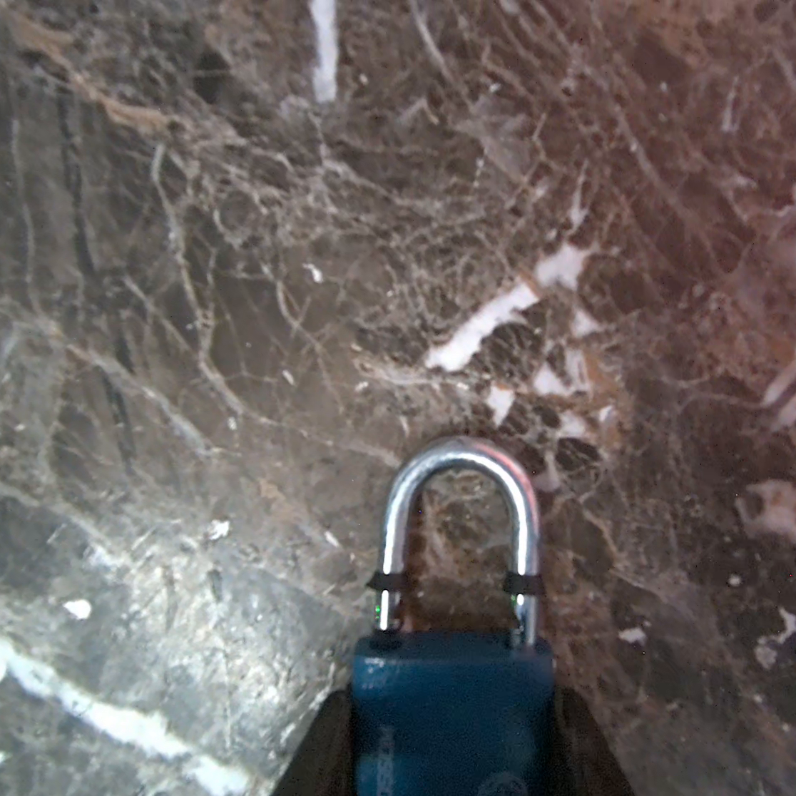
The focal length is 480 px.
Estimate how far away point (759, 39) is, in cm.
10.2
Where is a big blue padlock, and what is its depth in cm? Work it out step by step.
Pixel: (448, 693)
Edges: (356, 646), (549, 646)
Size in the image = 549 - 356 = 193 px
Actual size ≈ 3.6 cm
Distance = focal length × actual size / size in the image = 480 × 3.6 / 193 = 9.0 cm
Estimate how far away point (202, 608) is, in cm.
9.7
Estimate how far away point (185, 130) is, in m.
0.096
